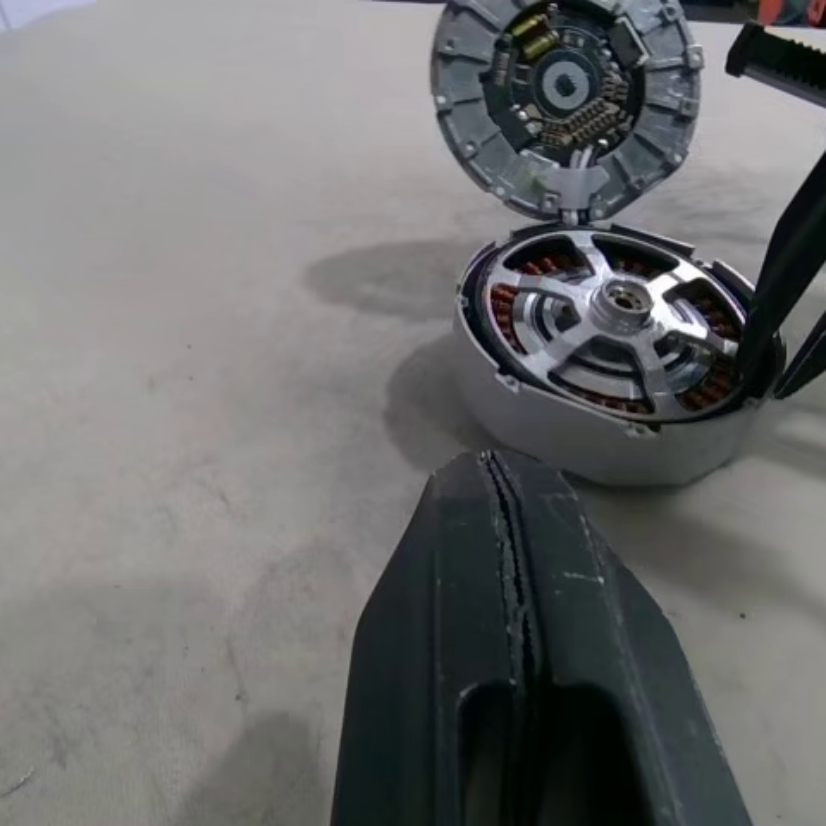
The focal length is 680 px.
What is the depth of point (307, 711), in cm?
14.3
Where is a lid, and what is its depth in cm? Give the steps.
Pixel: (567, 102)
Edge pixels: (437, 111), (697, 111)
Span in the image = 697 − 437 = 260 px
Real span ≈ 8.1 cm
Depth = focal length × real span / span in the image = 680 × 8.1 / 260 = 21.2 cm
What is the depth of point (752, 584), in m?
0.159
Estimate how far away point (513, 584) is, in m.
0.065
